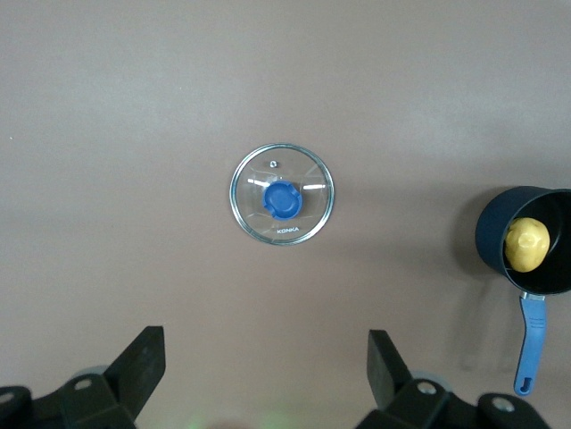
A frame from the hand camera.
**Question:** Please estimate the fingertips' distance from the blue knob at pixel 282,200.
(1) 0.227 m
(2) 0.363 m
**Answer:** 2

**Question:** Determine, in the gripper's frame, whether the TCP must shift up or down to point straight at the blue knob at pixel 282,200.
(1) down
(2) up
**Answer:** 2

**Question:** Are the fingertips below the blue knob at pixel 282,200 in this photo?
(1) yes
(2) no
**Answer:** 1

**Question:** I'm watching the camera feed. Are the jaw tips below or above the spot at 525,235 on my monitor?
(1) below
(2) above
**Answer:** 1

